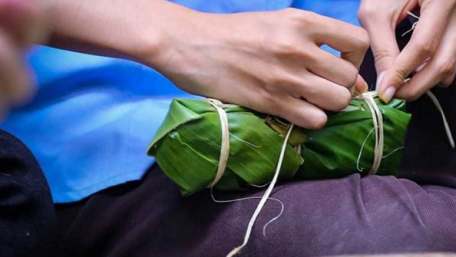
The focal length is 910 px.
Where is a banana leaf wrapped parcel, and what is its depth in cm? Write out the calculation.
Pixel: (267, 138)
Opposite edges: (148, 151), (404, 138)
Size in the image = √((404 - 148)² + (151 - 138)²) = 256 px
Physical size ≈ 15.5 cm
Distance from the camera = focal length × physical size / size in the image = 910 × 15.5 / 256 = 55.1 cm
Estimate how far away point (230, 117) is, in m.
0.539
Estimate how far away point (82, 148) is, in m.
0.591
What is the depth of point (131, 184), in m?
0.589
